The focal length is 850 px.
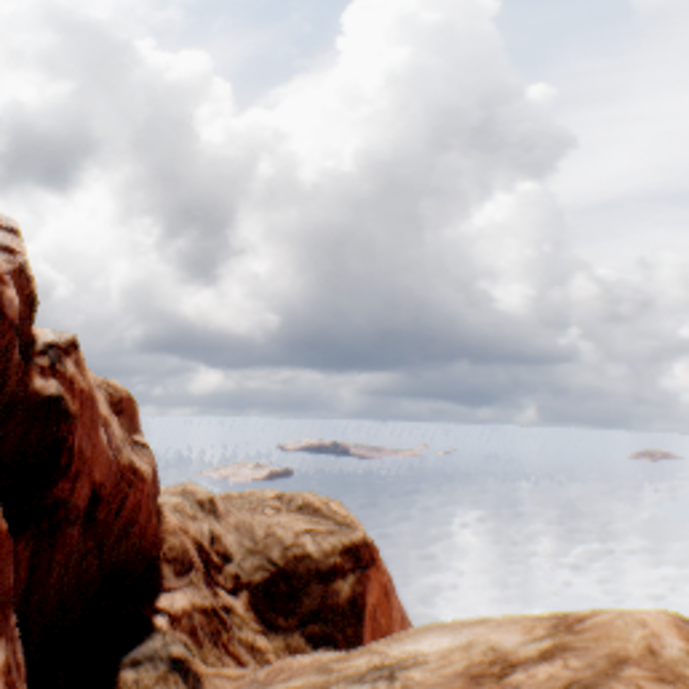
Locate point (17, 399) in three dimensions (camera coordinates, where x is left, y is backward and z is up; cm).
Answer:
(696, -1767, -107)

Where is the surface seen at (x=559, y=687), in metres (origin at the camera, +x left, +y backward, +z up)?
(-2.54, -13.03, -4.16)

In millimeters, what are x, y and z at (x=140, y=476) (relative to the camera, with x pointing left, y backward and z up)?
(5573, -23127, -3253)

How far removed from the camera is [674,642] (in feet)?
46.2

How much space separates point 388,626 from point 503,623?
11704 mm

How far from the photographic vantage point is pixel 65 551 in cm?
1904

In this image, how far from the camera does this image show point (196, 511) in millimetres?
28398

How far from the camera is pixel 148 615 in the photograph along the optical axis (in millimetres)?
20624

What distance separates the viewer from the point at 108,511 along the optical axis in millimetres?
21582

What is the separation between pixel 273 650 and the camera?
24.3 meters

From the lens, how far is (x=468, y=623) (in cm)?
1790

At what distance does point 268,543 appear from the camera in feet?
90.8

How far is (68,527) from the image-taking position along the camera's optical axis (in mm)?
19162
